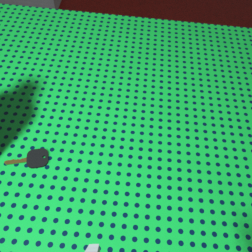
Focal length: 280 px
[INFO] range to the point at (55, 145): 393 mm
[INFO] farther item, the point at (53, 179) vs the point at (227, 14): The point at (227, 14)
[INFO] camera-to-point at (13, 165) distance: 374 mm
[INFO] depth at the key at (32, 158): 377 mm
